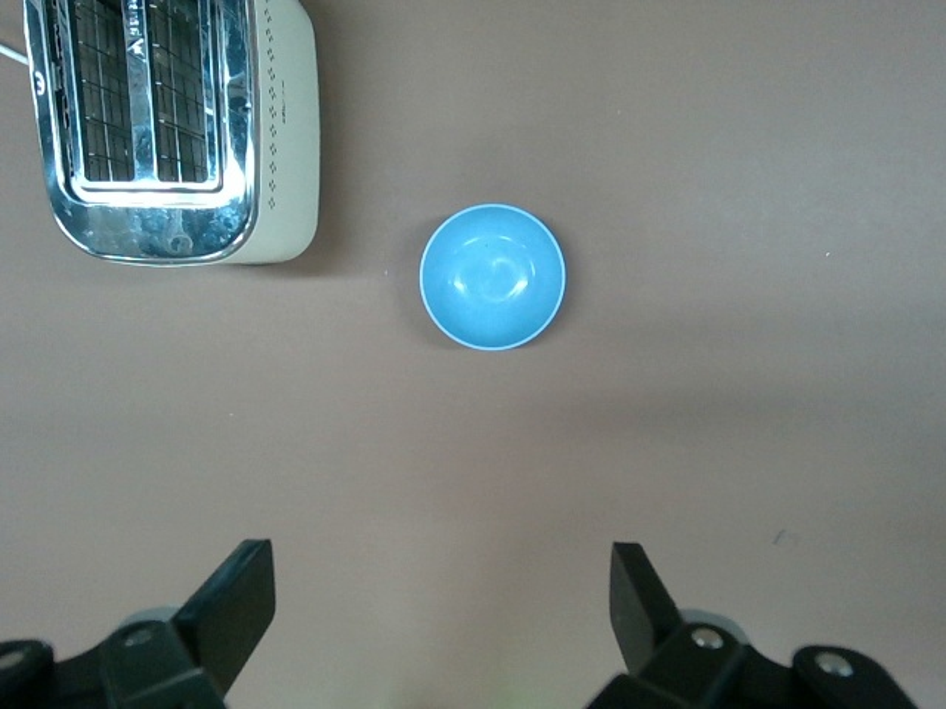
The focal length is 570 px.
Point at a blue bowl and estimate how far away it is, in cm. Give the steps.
Pixel: (494, 276)
Edges: (419, 277), (566, 277)
Apparent span = 566 − 419 = 147 px
Real span ≈ 14.1 cm
Depth = focal length × real span / apparent span = 570 × 14.1 / 147 = 54.7 cm
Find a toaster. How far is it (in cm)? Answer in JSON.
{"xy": [179, 126], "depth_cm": 42.2}
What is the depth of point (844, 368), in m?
0.595
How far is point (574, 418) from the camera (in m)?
0.610
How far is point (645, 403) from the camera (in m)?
0.605
